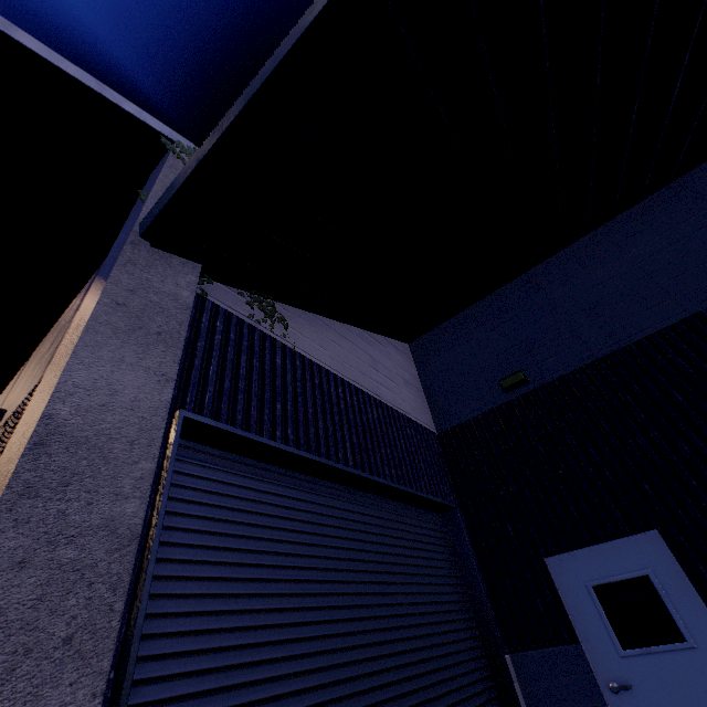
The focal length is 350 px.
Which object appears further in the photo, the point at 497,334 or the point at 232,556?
the point at 497,334

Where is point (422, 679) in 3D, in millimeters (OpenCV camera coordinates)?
(737, 3486, 3775)

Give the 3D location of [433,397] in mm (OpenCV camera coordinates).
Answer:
(1758, 958, 7758)

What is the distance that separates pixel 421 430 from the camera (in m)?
6.75

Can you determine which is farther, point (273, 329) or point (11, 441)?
point (273, 329)

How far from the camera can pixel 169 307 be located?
3.17 meters

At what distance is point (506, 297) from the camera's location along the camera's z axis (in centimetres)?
767

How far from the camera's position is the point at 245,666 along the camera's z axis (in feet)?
8.28

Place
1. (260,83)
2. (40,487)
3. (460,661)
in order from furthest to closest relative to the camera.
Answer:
(460,661), (260,83), (40,487)

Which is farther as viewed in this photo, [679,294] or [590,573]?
[679,294]

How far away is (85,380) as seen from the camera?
230 cm

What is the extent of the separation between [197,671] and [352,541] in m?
2.00

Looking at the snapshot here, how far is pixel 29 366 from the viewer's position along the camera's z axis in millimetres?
6574

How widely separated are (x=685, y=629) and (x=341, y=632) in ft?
13.7

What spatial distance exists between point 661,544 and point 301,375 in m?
5.20

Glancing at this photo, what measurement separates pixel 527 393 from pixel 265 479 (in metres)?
5.07

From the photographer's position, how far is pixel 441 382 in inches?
307

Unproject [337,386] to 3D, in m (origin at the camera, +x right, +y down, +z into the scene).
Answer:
(-0.23, 0.47, 5.15)

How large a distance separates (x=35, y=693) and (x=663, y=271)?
8.39 metres

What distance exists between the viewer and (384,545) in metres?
4.44

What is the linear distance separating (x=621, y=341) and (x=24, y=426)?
7.50 meters

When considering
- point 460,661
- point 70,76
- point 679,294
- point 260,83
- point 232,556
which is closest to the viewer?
point 260,83

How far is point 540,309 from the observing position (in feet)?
23.1
